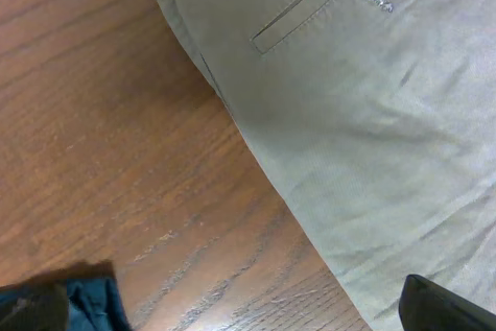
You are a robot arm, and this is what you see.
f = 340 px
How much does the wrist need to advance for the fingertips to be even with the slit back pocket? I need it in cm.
13.8

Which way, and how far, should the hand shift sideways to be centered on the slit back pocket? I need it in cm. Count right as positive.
+3.9

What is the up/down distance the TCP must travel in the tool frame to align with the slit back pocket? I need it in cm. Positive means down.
-7.7

